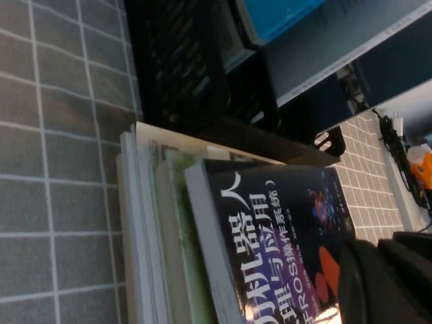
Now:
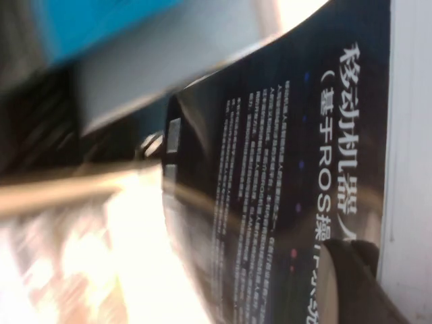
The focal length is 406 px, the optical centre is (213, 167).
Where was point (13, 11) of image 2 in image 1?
out of view
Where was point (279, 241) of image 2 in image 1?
on the gripper
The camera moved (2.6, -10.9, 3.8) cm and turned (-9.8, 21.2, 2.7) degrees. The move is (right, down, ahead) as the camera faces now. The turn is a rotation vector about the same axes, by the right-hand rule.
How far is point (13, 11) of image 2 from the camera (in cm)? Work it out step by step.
Match in image 1: out of view, so can't triangulate
Depth ≈ 29.5 cm
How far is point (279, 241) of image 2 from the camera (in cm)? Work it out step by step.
Match in image 1: it moves with the camera, so can't triangulate
Depth ≈ 15.6 cm
